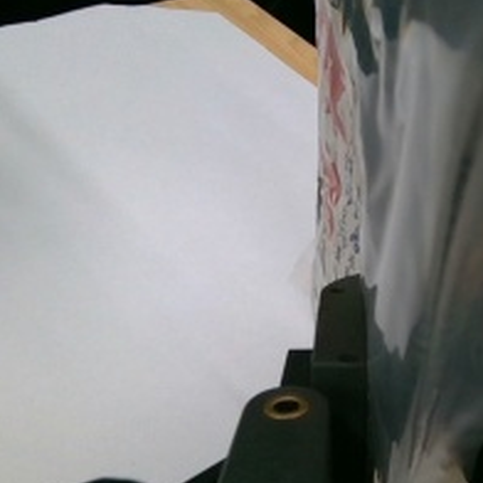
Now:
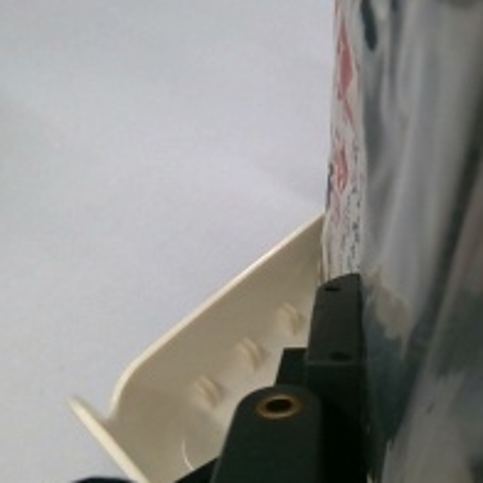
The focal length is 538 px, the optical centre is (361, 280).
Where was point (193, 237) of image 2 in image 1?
[247, 362]
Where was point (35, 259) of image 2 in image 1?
[117, 357]
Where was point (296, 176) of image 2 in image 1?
hidden
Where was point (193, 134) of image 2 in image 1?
[258, 262]
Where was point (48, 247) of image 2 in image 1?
[128, 348]
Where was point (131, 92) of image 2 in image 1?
[211, 211]
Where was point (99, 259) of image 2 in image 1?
[169, 368]
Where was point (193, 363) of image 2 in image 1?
out of view
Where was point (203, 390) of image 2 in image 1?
out of view
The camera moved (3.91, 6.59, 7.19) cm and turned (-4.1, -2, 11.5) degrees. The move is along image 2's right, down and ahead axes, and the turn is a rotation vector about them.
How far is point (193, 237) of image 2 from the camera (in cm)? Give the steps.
Same point in image 1: (247, 362)
Lens distortion: small
With the camera's turn undone = (247, 362) rotated by (4.1, 2, -11.5) degrees = (282, 342)
Disparity in y = 342 - 237 = 105 px
Pixels from centre = 342 - 280 = 62 px
Depth = (focal length * move down - pixels from centre * move ahead) / disparity = (538 * 6.59 - 62 * 7.19) / 105 = (3545.42 - 445.78) / 105 = 3099.64 / 105 = 29.5 cm
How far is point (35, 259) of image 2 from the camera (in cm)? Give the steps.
Same point in image 1: (117, 357)
Lens distortion: small
With the camera's turn undone = (117, 357) rotated by (4.1, 2, -11.5) degrees = (157, 361)
Disparity in x = 157 - 35 = 122 px
Pixels from centre = 157 - 361 = -204 px
Depth = (focal length * move right - pixels from centre * move ahead) / disparity = (538 * 3.91 - (-204) * 7.19) / 122 = (2103.58 - (-1466.76)) / 122 = 3570.34 / 122 = 29.3 cm
